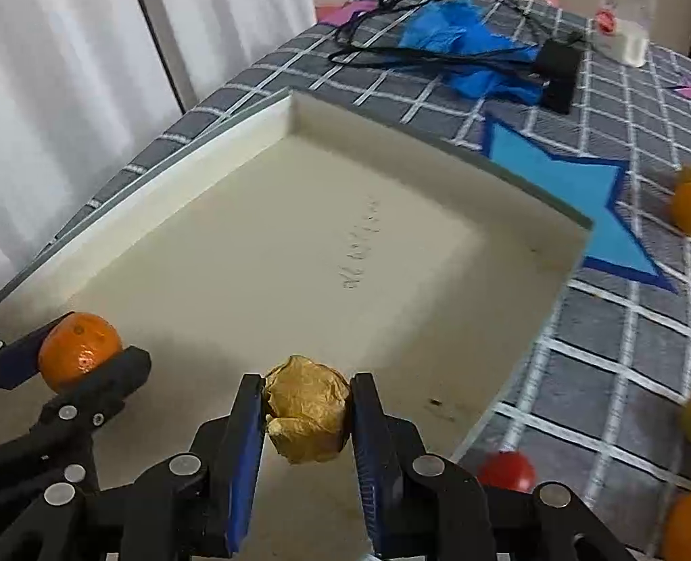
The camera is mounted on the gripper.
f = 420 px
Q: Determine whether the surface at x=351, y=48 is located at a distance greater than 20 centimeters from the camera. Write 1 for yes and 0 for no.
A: 1
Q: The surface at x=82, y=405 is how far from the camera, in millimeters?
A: 119 millimeters.
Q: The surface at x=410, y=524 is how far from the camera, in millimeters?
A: 67 millimeters.
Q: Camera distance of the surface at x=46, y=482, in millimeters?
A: 90 millimeters.
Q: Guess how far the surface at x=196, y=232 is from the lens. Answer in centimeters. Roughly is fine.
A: 23 centimeters.
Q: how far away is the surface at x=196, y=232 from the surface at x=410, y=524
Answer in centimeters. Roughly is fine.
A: 20 centimeters.
